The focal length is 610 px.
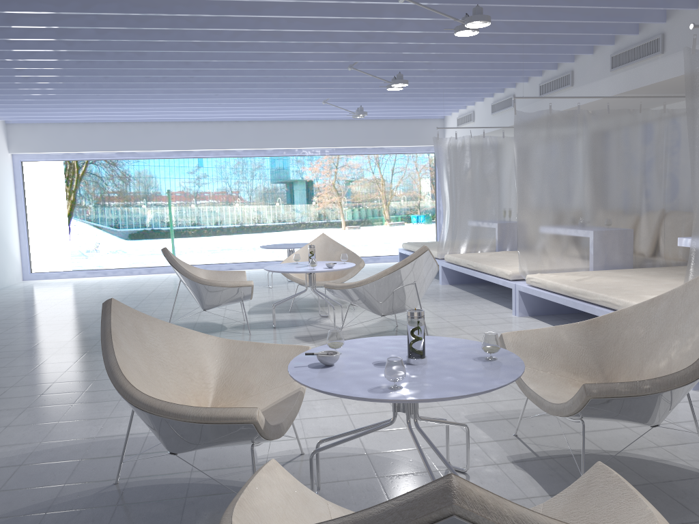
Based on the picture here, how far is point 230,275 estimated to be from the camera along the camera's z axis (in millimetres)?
5763

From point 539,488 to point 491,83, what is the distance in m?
6.21

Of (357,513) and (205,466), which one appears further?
(205,466)

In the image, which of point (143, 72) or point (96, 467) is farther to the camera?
point (143, 72)

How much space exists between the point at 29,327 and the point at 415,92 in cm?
521

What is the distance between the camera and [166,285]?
852 cm

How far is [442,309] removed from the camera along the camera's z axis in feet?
19.7

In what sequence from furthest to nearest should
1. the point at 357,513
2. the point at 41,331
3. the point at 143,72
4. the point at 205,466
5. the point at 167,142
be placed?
the point at 167,142 → the point at 143,72 → the point at 41,331 → the point at 205,466 → the point at 357,513

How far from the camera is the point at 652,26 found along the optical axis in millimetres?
5048

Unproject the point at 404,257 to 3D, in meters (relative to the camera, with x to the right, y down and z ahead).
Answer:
(0.89, -0.07, 9.86)

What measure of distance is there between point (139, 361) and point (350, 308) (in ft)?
13.3

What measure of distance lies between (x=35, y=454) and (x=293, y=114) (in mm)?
7592

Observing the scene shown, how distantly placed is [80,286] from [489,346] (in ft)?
25.8

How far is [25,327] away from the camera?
229 inches

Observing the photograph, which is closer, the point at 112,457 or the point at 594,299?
the point at 112,457

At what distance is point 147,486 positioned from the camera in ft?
7.93

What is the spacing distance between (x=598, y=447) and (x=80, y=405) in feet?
8.95

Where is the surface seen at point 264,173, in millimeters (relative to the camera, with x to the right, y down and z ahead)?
(-1649, -1715, 11745)

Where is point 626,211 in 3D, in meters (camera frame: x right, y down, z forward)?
(2.61, -0.48, 5.68)

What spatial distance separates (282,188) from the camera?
1183 centimetres

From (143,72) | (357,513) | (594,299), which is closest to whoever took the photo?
(357,513)

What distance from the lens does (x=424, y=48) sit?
5640 millimetres

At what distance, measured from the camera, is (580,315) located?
5.50 metres
